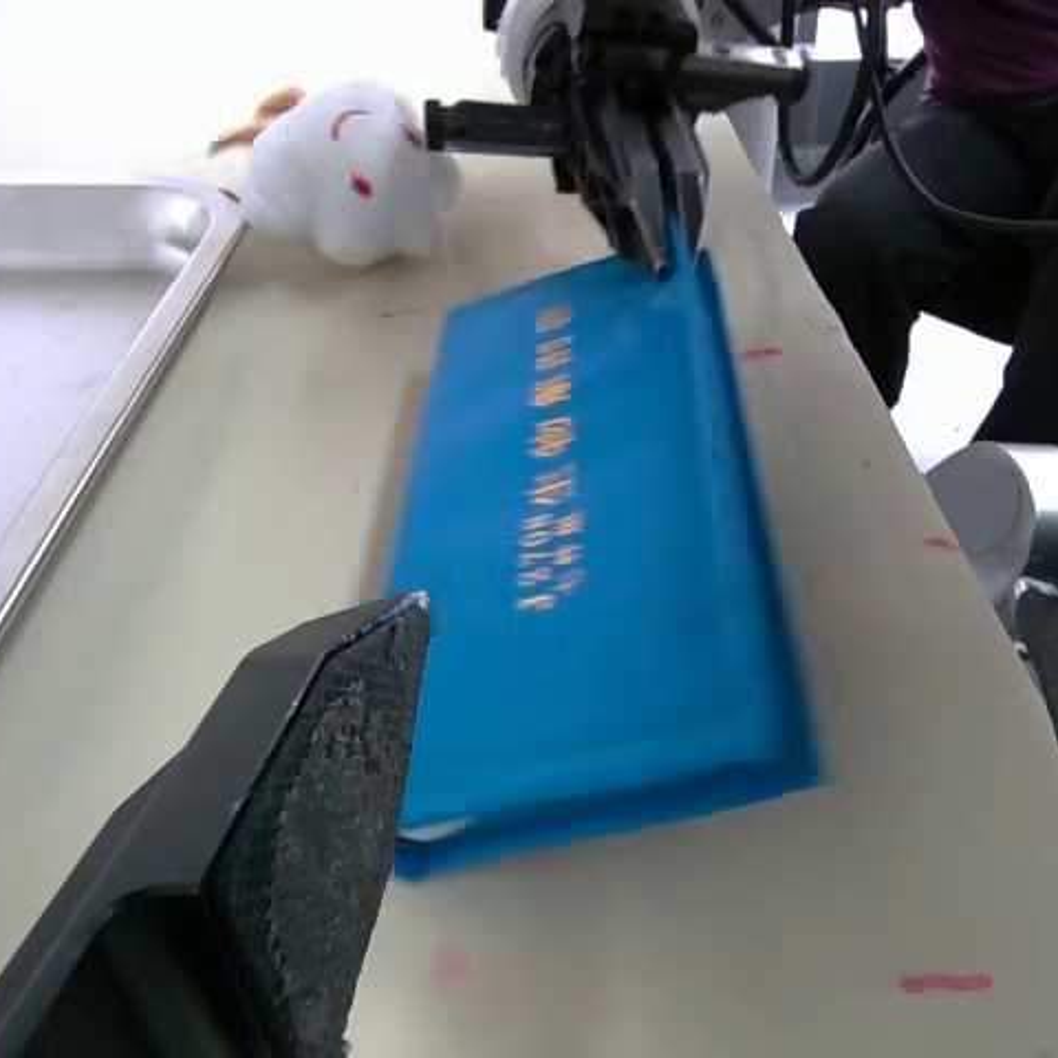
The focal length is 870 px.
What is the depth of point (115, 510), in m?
0.241
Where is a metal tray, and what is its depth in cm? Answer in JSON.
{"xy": [71, 281], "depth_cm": 32.4}
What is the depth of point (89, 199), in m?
0.316
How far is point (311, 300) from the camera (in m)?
0.315
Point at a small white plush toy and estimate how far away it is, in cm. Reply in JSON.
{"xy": [344, 175], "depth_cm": 29.8}
